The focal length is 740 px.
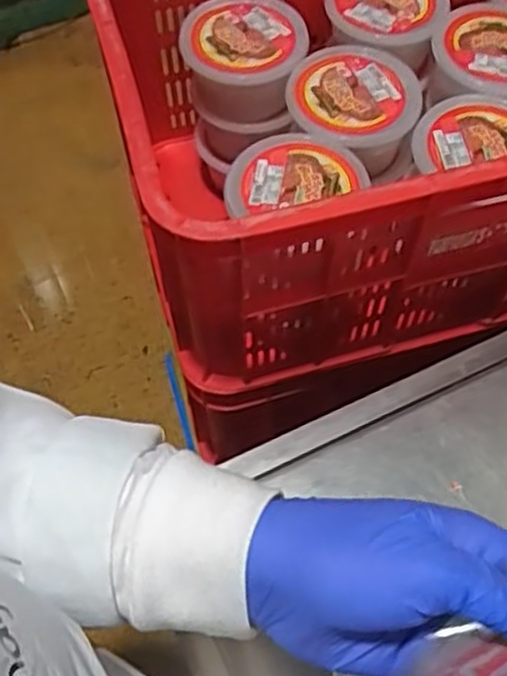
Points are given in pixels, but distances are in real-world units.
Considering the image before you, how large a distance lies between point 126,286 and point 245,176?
114.8 cm

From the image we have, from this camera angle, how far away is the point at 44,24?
2104 millimetres

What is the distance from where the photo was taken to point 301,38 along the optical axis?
2.311ft

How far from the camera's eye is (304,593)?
27.6 cm

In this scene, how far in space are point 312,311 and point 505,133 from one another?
0.229 metres

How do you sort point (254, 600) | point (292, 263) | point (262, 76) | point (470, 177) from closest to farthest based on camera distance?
point (254, 600), point (470, 177), point (292, 263), point (262, 76)

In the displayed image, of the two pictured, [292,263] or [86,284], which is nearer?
[292,263]

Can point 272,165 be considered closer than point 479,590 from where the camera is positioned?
No

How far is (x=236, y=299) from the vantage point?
2.001ft

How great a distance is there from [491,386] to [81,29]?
1.849 metres

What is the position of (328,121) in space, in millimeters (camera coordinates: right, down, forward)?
(66, -189, 653)

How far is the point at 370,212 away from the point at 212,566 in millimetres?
313

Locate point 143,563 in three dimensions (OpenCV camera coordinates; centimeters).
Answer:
(-4.5, 9.3, 30.4)

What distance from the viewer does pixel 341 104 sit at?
0.658m

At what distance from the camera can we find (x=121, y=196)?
1.860 metres

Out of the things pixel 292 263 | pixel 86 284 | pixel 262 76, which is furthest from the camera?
pixel 86 284

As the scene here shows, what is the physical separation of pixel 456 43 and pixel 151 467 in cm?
54.3

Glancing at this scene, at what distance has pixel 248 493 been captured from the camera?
0.303 metres

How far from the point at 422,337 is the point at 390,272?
16.2cm

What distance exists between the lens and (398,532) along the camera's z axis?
27.4 cm

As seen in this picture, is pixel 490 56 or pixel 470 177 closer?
pixel 470 177

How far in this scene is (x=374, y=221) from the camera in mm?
541

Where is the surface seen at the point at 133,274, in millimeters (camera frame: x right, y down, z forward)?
(-277, -146, 1731)
